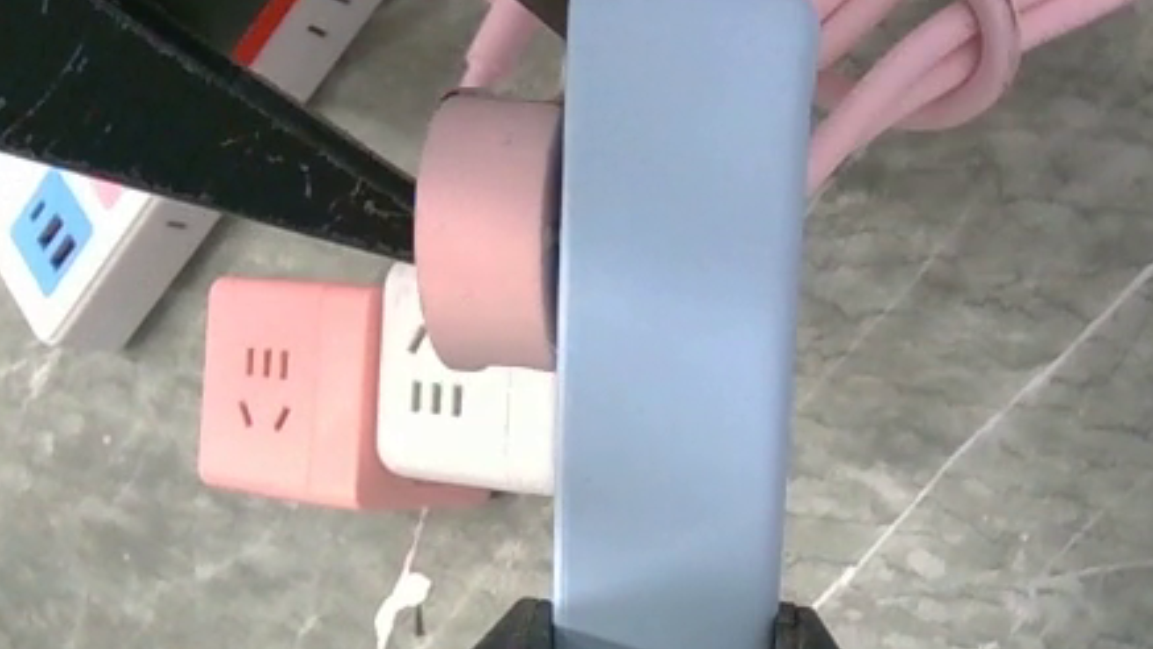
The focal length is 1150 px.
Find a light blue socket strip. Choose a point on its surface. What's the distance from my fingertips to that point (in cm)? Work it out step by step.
Where the fingertips would meet: at (667, 627), depth: about 14.9 cm
Light blue socket strip: at (687, 51), depth: about 12.3 cm
Forward = object depth - fingertip depth = 12.3 - 14.9 = -2.6 cm
Right of the fingertips: about 0.3 cm
Down from the fingertips: about -6.5 cm
Total distance = sqrt(forward^2 + right^2 + down^2) = sqrt((-2.6)^2 + 0.3^2 + (-6.5)^2) = 7.0 cm
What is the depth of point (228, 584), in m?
0.40
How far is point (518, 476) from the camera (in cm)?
27.7
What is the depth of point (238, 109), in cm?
13.6
